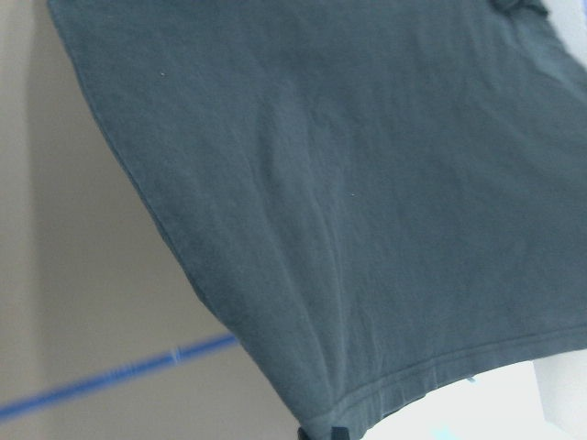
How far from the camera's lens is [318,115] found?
0.336 metres

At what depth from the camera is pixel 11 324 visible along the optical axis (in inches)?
11.37

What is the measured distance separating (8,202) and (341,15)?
0.291 m

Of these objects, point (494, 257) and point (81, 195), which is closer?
point (81, 195)

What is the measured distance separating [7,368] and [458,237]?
35.1 cm

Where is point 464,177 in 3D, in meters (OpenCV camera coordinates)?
(0.150, -0.040, 0.375)

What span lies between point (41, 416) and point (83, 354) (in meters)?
0.047

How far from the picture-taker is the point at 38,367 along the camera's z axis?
0.293 metres

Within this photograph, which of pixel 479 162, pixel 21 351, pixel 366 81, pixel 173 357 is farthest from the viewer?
pixel 479 162

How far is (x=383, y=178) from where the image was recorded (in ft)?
1.148

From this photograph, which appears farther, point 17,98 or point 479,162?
point 479,162

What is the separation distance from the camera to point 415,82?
1.236 ft

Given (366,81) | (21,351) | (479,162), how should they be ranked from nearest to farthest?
(21,351), (366,81), (479,162)

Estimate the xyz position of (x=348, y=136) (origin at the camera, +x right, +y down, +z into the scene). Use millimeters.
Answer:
(43, -70, 343)

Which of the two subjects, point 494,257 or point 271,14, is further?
point 494,257

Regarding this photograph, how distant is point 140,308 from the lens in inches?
12.71

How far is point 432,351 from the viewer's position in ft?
1.079

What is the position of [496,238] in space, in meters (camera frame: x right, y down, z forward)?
(0.177, 0.014, 0.372)

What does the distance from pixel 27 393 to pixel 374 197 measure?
0.942 feet

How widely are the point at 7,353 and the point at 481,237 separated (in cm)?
37.2

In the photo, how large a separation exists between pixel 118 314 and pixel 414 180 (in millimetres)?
257

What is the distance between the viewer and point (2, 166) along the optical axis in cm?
29.3

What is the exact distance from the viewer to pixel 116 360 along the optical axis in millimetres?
314
